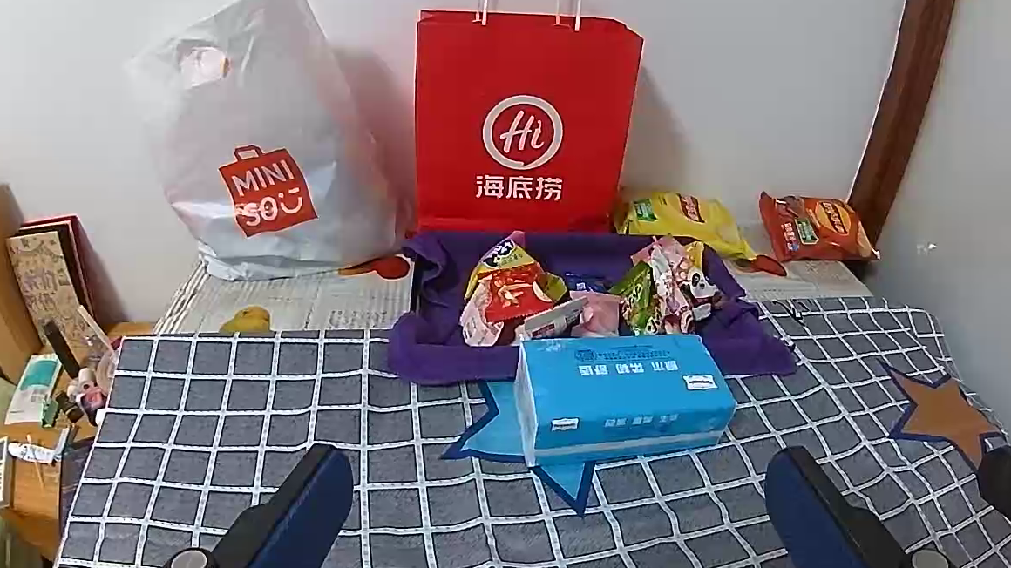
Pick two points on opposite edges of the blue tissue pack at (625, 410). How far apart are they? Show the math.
Physical span ≈ 9.3 cm
Opposite edges: (619, 337), (630, 455)
Span in the image = √((630 - 619)² + (455 - 337)²) = 119 px
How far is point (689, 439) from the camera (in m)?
0.40
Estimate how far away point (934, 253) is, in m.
0.67
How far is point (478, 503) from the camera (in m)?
0.35
